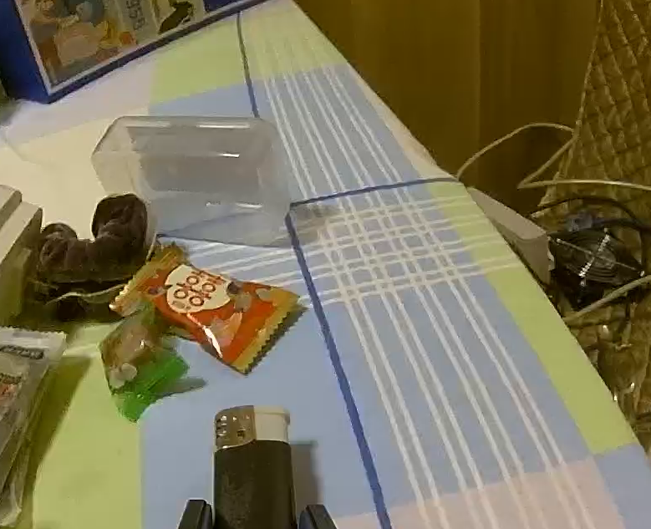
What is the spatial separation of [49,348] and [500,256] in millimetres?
197

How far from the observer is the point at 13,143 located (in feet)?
1.43

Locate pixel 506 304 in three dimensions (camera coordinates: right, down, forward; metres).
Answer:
(0.075, 0.015, 0.251)

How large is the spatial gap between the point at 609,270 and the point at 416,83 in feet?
1.12

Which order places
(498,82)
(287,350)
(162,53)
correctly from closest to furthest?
(287,350)
(162,53)
(498,82)

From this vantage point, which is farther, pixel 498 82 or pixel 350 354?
pixel 498 82

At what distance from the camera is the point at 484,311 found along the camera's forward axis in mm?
249

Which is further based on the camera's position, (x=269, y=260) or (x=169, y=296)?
(x=269, y=260)

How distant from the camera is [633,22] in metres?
0.65

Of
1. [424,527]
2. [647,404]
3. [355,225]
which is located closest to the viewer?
[424,527]

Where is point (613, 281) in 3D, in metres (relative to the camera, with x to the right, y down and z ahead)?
(0.352, 0.009, 0.707)

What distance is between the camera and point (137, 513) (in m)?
0.19

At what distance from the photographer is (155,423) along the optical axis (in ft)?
0.71

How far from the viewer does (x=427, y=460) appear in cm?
19.5

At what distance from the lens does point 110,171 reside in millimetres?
286

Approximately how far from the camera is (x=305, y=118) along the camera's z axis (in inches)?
15.64

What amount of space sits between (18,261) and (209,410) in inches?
4.21

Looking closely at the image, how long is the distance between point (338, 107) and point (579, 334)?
1.430 feet

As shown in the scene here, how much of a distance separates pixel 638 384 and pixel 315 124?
47.5cm

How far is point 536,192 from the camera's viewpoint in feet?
2.92

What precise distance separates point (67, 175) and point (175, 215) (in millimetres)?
130

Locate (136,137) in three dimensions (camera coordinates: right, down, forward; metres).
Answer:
(-0.088, -0.062, 0.285)

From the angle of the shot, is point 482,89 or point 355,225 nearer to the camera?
point 355,225
